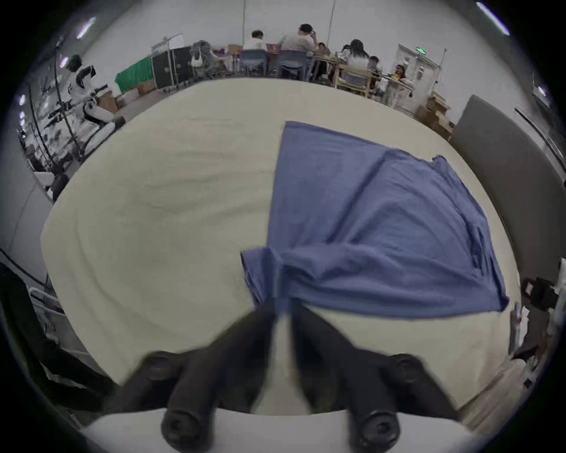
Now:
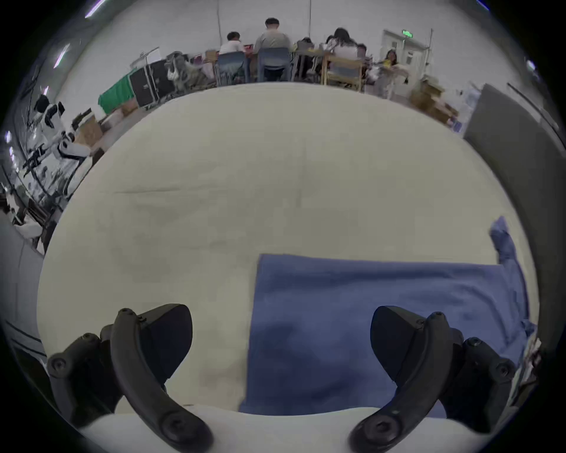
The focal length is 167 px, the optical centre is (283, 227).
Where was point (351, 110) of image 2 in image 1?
[343, 102]
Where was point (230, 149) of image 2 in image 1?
[265, 102]
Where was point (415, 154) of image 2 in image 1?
[379, 128]
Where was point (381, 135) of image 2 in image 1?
[358, 115]
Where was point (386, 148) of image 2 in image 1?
[357, 120]
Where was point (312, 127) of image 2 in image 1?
[313, 103]
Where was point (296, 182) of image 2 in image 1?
[300, 118]
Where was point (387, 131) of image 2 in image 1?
[364, 115]
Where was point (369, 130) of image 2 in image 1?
[350, 112]
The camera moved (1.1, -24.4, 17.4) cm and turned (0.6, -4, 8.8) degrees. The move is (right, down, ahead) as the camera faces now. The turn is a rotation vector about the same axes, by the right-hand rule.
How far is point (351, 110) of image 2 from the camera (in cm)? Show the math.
In image 1: (343, 102)
Lens distortion: too large to triangulate
Depth by eye: about 43.2 cm
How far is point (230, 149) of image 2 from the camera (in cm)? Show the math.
In image 1: (265, 102)
Lens distortion: too large to triangulate
Depth by eye: about 28.6 cm
